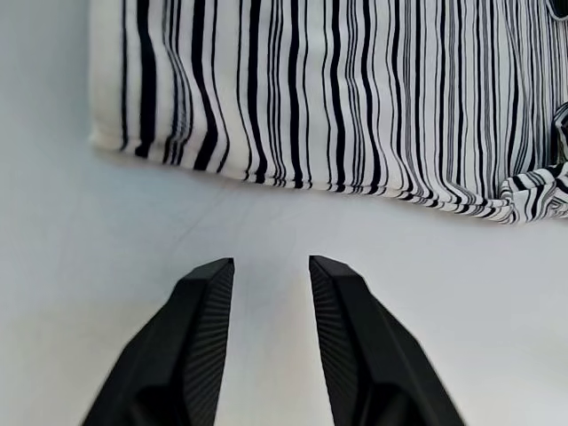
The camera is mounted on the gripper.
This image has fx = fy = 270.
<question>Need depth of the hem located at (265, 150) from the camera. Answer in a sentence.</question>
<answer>The camera's distance to the hem located at (265, 150) comes out to 11.6cm.</answer>
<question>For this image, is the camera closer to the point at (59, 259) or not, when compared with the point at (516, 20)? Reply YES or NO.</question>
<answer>YES.</answer>
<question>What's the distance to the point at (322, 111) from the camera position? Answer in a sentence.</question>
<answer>The estimated depth of the point at (322, 111) from the camera is 12.7cm.</answer>
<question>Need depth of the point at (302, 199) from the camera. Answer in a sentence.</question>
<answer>In this image, the depth of the point at (302, 199) is roughly 13.0cm.</answer>
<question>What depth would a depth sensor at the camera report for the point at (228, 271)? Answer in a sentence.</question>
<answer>The camera's distance to the point at (228, 271) comes out to 8.6cm.</answer>
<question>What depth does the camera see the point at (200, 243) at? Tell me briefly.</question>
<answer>Measured from the camera, the point at (200, 243) is 11.2cm away.</answer>
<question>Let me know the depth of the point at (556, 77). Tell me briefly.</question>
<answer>The depth of the point at (556, 77) is 20.2cm.</answer>
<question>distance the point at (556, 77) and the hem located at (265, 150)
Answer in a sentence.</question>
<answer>The point at (556, 77) and the hem located at (265, 150) sit about 25.0cm from each other.</answer>
